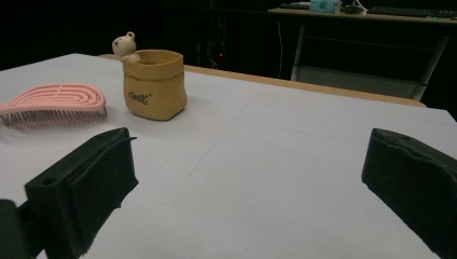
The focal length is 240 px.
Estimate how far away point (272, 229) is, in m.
0.177
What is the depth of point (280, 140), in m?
0.280
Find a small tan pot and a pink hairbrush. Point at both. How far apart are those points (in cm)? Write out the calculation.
Small tan pot: at (155, 83), depth ≈ 28.4 cm
Pink hairbrush: at (53, 101), depth ≈ 28.6 cm
Difference across the image ≈ 12.9 cm
Depth difference = 28.6 - 28.4 = 0.2 cm
Straight-line distance = √(difference across the image² + depth difference²) = √(12.9² + 0.2²) = 12.9 cm
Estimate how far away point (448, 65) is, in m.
1.276
